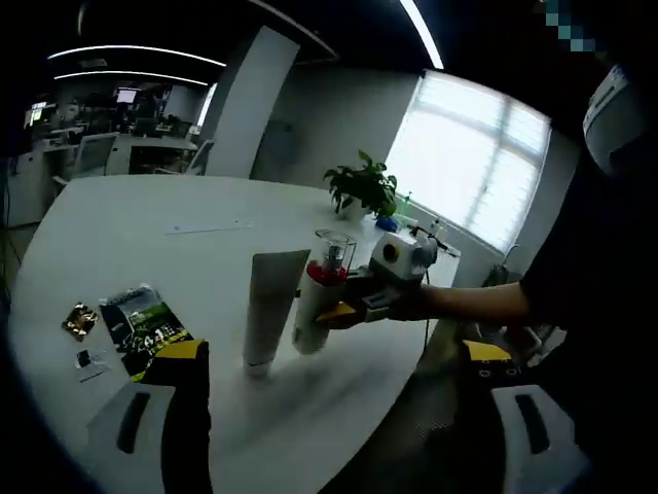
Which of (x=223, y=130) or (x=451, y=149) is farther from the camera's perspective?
(x=223, y=130)

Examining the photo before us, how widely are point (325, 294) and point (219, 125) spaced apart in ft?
9.771

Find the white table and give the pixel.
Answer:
(123, 247)

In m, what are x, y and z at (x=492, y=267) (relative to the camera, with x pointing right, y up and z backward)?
(1.730, -0.218, -1.882)

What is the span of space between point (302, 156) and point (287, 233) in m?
2.832

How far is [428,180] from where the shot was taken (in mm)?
2255

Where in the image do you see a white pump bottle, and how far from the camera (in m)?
[315,306], 0.232 m

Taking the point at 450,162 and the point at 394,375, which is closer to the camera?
the point at 394,375

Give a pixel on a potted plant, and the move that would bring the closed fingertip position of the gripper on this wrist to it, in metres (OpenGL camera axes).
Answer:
(362,187), offset (0.144, 0.336, -0.895)

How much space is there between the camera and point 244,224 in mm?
631

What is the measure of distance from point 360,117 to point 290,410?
310.5 cm

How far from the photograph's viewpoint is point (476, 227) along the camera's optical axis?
1.998 meters

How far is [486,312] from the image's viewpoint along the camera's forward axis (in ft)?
0.925

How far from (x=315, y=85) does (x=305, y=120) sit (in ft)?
2.261

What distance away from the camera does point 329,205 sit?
1.288m

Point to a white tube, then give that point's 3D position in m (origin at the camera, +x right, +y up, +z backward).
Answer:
[268, 309], at (-0.060, -0.058, -0.192)

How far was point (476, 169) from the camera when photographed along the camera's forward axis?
6.240ft

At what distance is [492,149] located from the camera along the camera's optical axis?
68.35 inches

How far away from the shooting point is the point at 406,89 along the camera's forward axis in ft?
7.096

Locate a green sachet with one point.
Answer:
[146, 324]

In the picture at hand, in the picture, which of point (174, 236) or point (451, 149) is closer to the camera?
point (174, 236)

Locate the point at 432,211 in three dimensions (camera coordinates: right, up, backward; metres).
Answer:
(1.129, 0.402, -2.271)
